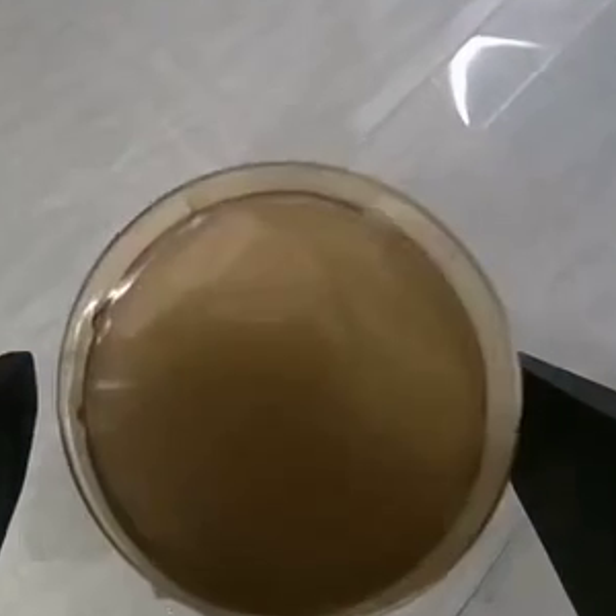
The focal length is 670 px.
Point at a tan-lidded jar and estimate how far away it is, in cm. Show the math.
Pixel: (288, 366)
Opposite edges: (60, 398), (518, 398)
Apparent span = 518 − 60 = 458 px
Actual span ≈ 5.9 cm
Depth = focal length × actual span / apparent span = 670 × 5.9 / 458 = 8.6 cm
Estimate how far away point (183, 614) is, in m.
0.182
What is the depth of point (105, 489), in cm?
8.5
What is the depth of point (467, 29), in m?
0.221
